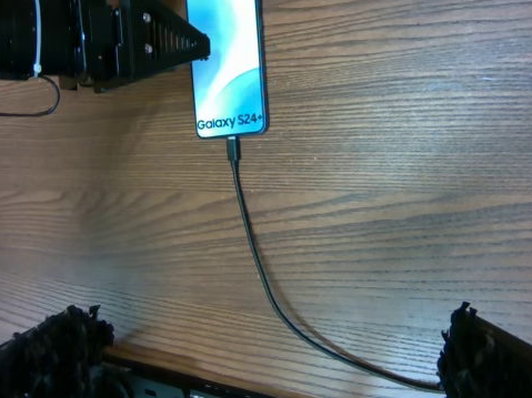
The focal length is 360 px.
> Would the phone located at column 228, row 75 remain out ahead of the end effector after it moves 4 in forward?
Yes
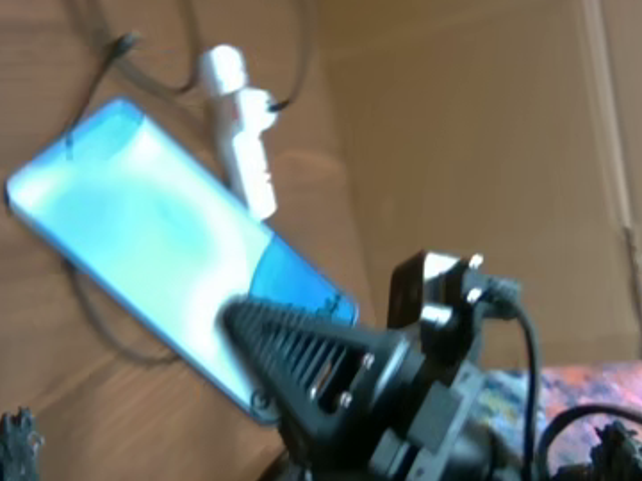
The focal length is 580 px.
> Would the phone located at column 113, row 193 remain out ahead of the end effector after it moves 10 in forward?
No
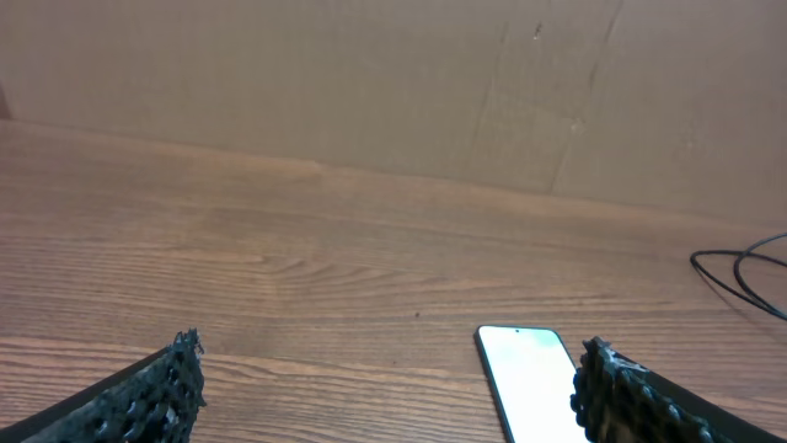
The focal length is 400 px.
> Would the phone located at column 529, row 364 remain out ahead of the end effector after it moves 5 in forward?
Yes
